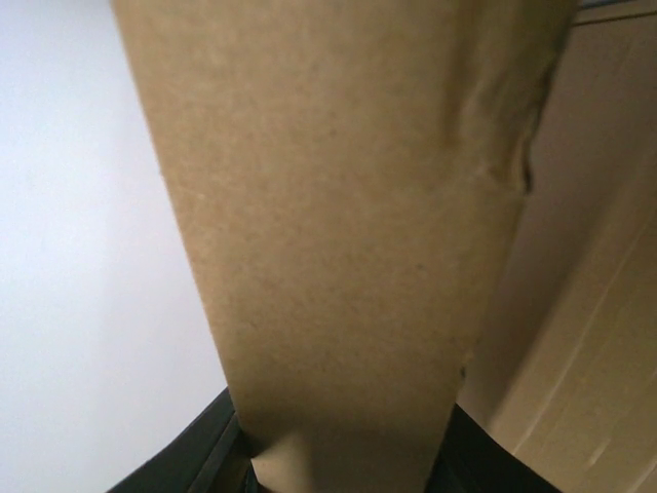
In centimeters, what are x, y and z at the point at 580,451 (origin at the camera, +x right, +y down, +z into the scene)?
(10.3, 8.3, 16.1)

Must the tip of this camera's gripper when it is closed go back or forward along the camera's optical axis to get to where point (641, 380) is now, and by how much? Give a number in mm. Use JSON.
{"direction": "forward", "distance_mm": 50}

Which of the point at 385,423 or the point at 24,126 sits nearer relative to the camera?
the point at 385,423

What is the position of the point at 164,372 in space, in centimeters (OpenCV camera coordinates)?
(-24.7, 19.2, 60.9)

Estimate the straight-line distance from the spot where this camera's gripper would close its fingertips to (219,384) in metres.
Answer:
0.60

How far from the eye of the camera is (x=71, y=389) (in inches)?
23.27

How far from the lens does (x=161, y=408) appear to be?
0.64 m

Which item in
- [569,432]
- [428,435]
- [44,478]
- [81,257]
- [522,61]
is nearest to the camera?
[522,61]

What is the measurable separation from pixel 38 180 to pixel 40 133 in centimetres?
5.6

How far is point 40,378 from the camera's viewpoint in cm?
57.2

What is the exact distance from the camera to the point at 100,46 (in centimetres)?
41.7

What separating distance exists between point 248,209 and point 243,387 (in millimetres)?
32

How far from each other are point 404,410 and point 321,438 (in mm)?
16

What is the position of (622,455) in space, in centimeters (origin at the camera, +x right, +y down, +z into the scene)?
(12.2, 8.6, 16.4)

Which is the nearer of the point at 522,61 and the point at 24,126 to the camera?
the point at 522,61

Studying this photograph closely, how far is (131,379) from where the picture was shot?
603 millimetres

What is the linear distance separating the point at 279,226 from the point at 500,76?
2.8 cm

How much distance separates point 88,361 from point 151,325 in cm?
10.9

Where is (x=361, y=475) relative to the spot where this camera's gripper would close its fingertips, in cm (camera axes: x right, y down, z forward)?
(0.5, 0.7, -2.4)

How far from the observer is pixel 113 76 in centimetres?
43.1

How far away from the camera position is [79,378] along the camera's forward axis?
585 millimetres

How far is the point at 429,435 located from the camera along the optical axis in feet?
0.20

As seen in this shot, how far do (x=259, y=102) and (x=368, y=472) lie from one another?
0.209 feet

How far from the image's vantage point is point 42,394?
1.919 feet

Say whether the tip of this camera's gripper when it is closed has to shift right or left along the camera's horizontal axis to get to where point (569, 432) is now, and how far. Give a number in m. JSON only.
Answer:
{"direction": "right", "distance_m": 0.094}

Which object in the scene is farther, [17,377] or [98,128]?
[17,377]

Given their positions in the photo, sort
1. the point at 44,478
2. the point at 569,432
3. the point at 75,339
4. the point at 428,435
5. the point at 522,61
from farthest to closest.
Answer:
the point at 44,478
the point at 75,339
the point at 569,432
the point at 428,435
the point at 522,61
